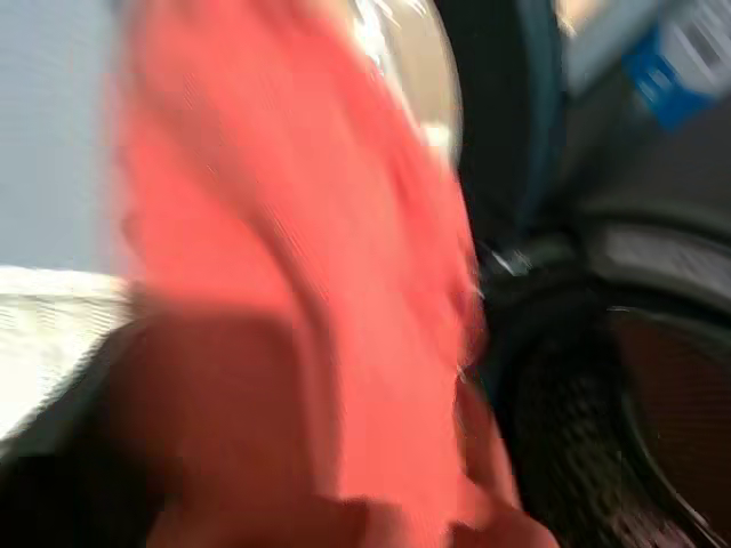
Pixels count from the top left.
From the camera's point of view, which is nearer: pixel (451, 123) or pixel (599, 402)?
Pixel (451, 123)
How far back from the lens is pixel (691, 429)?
28.2 centimetres
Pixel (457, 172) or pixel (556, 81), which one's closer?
Pixel (556, 81)
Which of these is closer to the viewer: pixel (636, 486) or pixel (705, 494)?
Pixel (705, 494)
